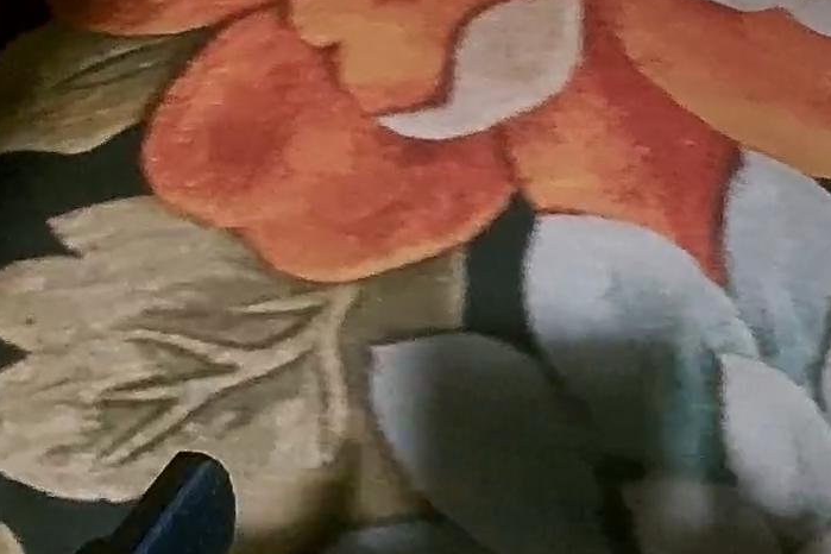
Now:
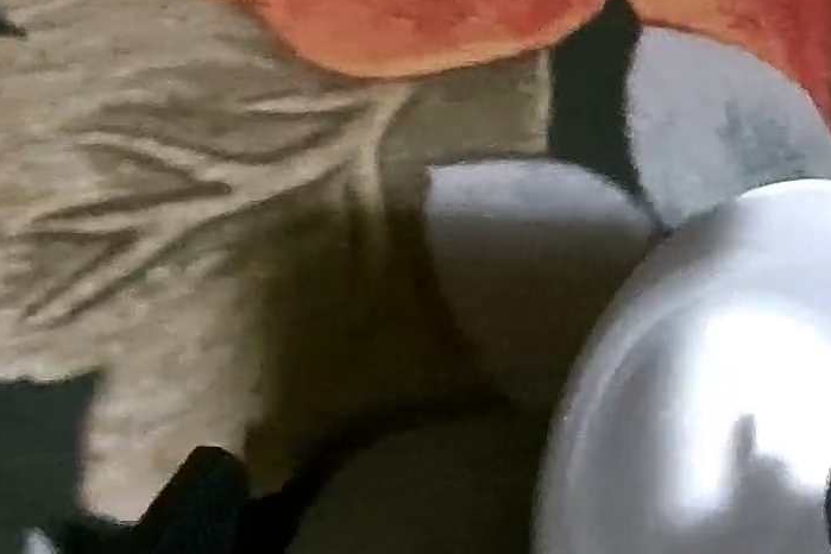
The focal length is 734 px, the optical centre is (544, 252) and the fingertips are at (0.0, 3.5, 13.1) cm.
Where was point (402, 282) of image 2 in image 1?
[358, 429]
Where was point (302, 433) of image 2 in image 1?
[293, 536]
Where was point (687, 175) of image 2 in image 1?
[577, 334]
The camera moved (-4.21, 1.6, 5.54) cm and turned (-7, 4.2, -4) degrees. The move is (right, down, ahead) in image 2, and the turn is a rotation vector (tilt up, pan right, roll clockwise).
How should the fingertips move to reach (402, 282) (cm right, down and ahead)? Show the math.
Same point in image 1: (358, 429)
Lens distortion: too large to triangulate
Depth ≈ 14.7 cm
Right of the camera = (x - centre x) × depth / focal length = (402 - 544) × 14.7 / 734 = -2.8 cm
Down from the camera = (y - centre y) × depth / focal length = (282 - 252) × 14.7 / 734 = 0.6 cm
From the fingertips = (right, down, depth) - fingertips = (-2.8, 0.6, 14.7) - (0.0, 3.5, 13.1) = (-2.8, -2.9, 1.6) cm
Between the fingers? no
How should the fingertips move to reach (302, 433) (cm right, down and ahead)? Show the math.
Same point in image 1: (293, 536)
Lens distortion: too large to triangulate
Depth ≈ 13.5 cm
Right of the camera ≈ -4.7 cm
Down from the camera ≈ 3.5 cm
From the fingertips = (right, down, depth) - fingertips = (-4.7, 3.5, 13.5) - (0.0, 3.5, 13.1) = (-4.7, 0.0, 0.4) cm
Between the fingers? maybe
